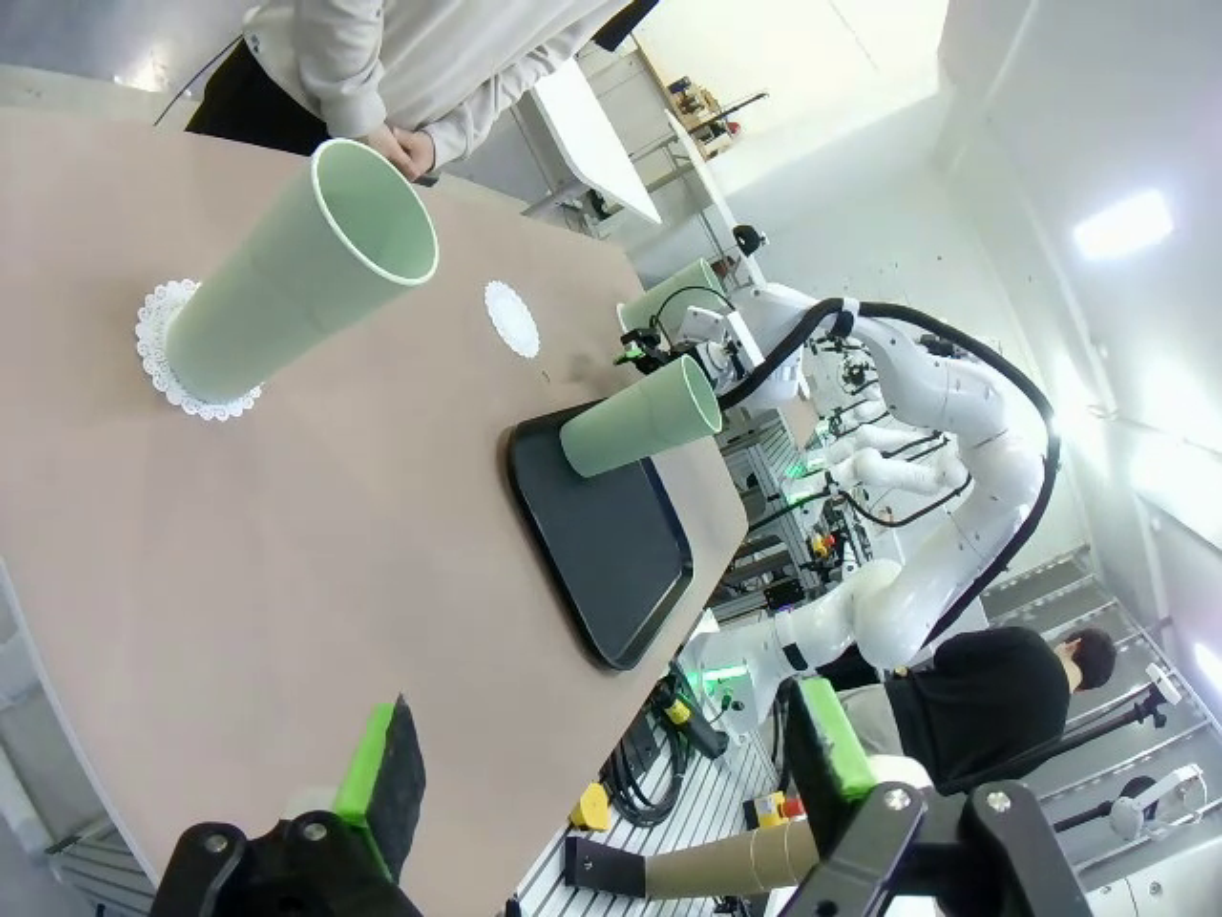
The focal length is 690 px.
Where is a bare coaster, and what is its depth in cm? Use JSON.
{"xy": [506, 318], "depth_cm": 74.2}
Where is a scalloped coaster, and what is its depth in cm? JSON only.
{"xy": [157, 341], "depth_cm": 33.6}
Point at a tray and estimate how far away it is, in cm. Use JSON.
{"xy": [619, 554], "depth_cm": 76.2}
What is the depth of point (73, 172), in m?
0.298
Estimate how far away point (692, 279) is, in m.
1.027
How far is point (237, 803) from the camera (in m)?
0.283
